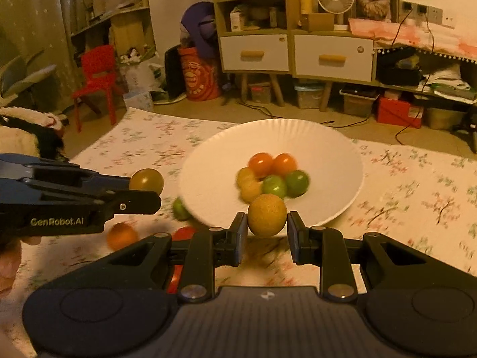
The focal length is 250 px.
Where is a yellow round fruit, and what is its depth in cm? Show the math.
Position in the image: (267, 211)
Endpoints: (267, 193), (267, 237)
Apparent span = 237 - 193 = 44 px
Physical span ≈ 2.6 cm
Distance from the camera = focal length · physical span / apparent span = 250 · 2.6 / 44 = 14.8 cm
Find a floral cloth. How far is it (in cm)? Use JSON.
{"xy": [454, 208], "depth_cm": 23.6}
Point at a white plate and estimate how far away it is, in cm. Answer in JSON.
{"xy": [323, 152], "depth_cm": 31.4}
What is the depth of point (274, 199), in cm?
15.0
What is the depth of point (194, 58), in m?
1.325
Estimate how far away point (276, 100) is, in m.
1.347
